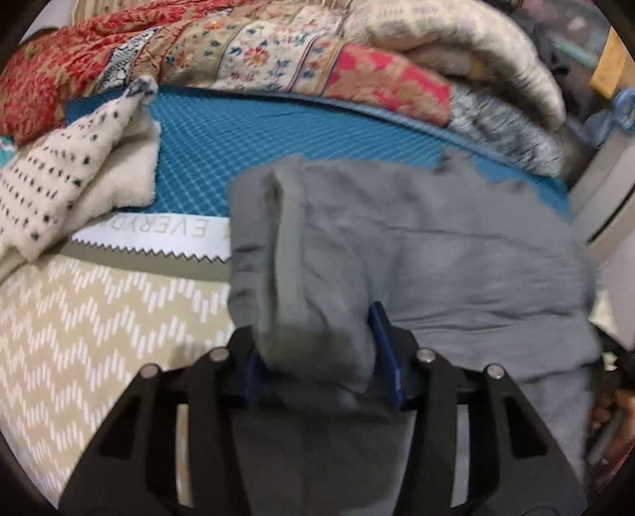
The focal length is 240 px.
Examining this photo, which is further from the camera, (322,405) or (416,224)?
(416,224)

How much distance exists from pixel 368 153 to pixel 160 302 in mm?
283

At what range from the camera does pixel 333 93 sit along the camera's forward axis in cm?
32.5

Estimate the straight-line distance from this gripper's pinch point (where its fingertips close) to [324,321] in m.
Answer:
0.041

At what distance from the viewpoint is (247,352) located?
0.080 metres

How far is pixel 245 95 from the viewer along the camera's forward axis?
1.084 ft

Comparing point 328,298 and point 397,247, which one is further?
point 397,247

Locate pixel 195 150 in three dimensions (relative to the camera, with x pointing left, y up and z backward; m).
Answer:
(0.145, 0.120, -0.239)

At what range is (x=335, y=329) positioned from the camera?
9.0cm

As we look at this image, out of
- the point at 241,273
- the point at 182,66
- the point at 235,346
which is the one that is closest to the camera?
the point at 235,346

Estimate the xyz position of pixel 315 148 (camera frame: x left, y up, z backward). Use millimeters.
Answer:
(5, 126, -275)

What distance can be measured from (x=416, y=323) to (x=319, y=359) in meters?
0.077

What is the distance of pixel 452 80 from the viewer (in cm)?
36.4

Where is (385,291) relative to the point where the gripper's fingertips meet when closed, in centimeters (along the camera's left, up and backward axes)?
(-3.8, 1.3, -0.7)

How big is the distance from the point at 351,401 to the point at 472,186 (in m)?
0.205

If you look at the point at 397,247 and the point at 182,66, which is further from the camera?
the point at 182,66

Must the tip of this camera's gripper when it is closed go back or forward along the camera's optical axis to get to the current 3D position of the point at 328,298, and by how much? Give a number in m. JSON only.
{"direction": "back", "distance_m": 0.034}

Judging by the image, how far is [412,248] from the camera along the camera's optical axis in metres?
0.152

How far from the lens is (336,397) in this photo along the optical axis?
99 mm

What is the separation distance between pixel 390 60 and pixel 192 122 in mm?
333

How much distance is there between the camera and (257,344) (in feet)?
0.281

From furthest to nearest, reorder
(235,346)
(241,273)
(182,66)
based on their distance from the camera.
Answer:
(182,66), (241,273), (235,346)

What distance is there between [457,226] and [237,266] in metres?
0.160

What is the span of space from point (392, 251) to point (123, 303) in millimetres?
197

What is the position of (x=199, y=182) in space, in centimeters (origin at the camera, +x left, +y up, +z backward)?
(11.9, 7.1, -21.5)

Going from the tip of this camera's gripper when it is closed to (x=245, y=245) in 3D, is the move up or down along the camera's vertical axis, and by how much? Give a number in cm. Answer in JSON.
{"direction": "up", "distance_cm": 4.0}

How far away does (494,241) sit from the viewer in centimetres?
16.1
